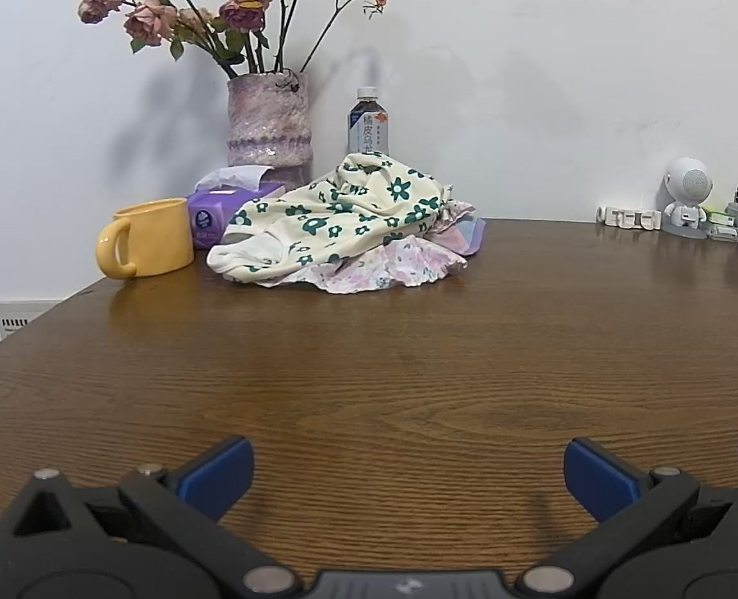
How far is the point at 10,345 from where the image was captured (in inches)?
13.55

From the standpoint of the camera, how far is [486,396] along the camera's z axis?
0.820 feet

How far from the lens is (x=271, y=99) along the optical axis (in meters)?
0.645

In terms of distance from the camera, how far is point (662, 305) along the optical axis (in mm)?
364

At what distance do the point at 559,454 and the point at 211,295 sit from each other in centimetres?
34.3

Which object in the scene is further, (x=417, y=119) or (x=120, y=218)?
(x=417, y=119)

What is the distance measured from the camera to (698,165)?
24.50 inches

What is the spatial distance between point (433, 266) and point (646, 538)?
395 mm

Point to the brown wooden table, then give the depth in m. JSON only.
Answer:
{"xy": [473, 352], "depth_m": 0.301}

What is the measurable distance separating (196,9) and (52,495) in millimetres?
732

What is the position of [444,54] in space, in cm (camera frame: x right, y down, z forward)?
(11.5, -40.4, 69.8)

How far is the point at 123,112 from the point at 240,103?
1.143 feet

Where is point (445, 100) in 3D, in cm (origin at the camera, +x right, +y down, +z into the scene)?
(12.0, -32.8, 72.3)

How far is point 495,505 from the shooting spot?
0.171 meters

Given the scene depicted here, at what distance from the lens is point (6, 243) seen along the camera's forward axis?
0.949 m

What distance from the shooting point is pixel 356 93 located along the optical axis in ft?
2.429

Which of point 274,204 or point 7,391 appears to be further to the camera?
point 274,204

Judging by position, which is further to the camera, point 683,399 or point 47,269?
point 47,269
